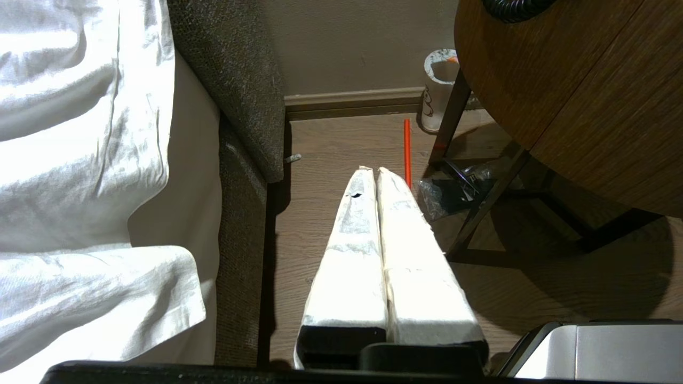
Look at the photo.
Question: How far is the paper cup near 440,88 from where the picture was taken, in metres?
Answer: 0.704 m

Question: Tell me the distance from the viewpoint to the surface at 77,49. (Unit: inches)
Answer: 8.9 in

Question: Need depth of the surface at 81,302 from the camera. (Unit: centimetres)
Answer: 17.1 cm

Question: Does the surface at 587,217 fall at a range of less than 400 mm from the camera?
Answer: no

